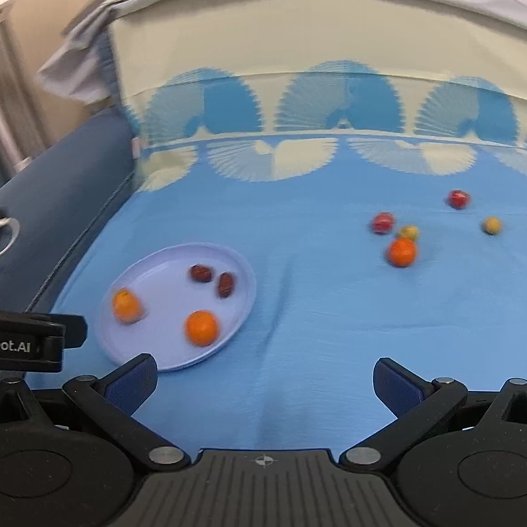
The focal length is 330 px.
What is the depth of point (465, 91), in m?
0.551
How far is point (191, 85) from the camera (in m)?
0.626
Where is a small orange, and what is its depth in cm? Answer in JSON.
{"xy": [202, 324], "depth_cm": 34.8}
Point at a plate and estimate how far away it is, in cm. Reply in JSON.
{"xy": [157, 280], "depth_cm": 44.0}
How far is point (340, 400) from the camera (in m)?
0.292
